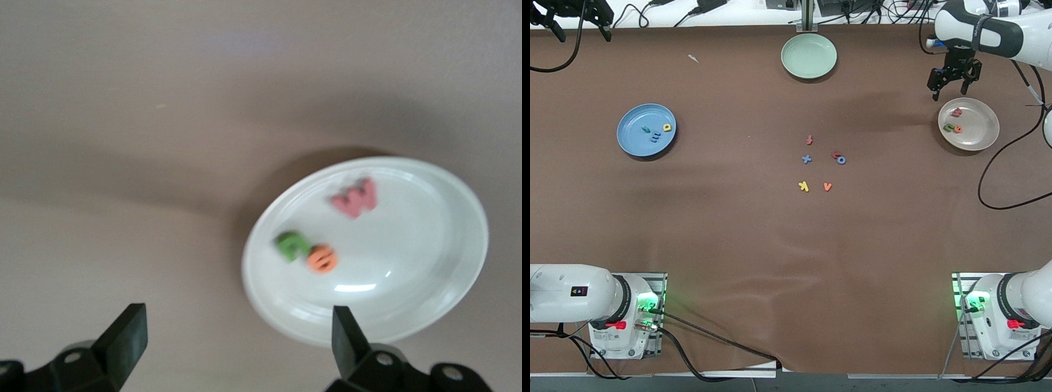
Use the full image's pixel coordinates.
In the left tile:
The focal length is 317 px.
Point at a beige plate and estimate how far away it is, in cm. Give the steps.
Position in the image: (417, 244)
Edges: (242, 259), (488, 243)
Span in pixels = √((488 - 242)² + (259 - 243)²) = 247 px
True span ≈ 19.6 cm
Distance = focal length · true span / span in pixels = 317 · 19.6 / 247 = 25.2 cm
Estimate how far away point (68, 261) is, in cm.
29.2
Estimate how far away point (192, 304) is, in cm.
31.7
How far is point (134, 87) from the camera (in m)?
0.218
